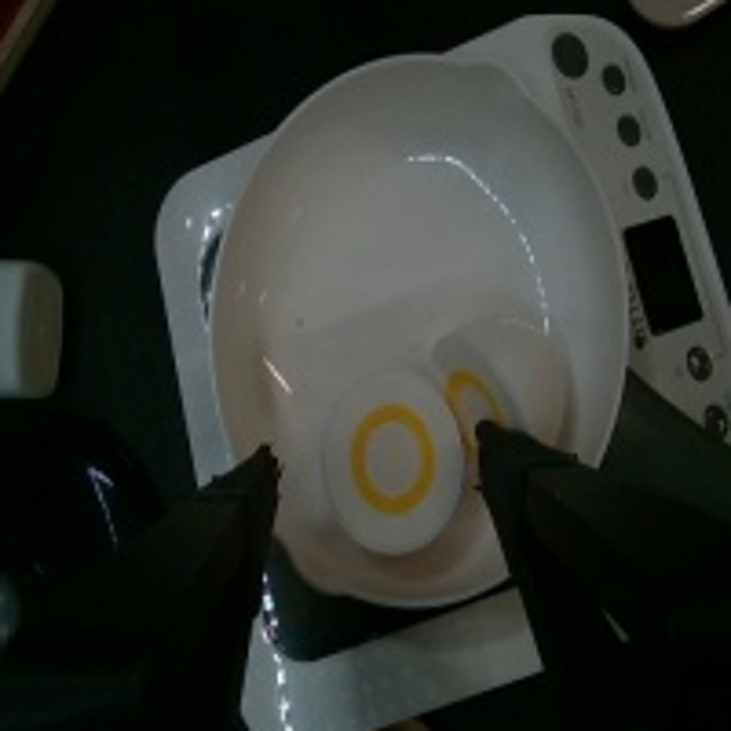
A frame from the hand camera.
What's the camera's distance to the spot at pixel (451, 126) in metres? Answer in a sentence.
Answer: The depth is 0.185 m.
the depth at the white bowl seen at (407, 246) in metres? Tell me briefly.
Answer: 0.190 m or so.
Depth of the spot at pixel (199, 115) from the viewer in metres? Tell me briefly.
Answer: Around 0.255 m.
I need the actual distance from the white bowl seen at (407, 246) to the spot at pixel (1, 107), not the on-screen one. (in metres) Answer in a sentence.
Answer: The distance is about 0.213 m.
